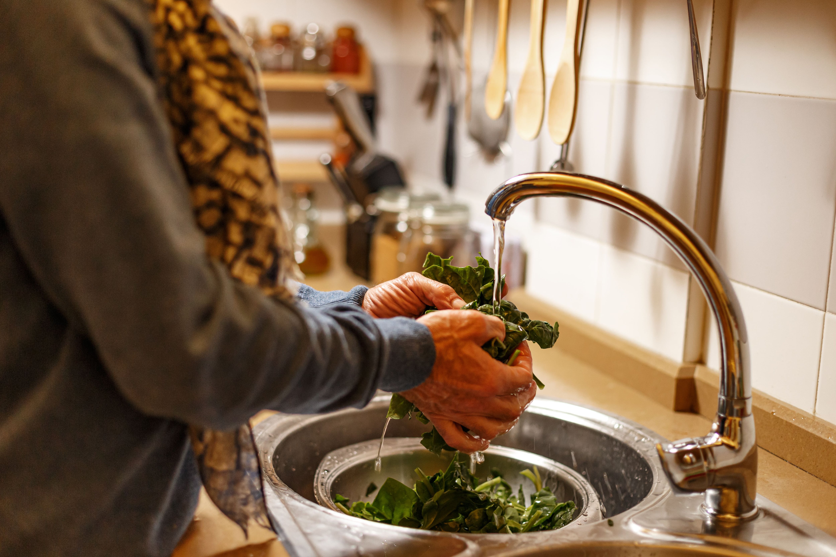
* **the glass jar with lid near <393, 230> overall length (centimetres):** 16
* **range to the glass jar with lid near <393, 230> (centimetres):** 202
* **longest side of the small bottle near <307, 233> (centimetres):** 16
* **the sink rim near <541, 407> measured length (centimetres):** 46
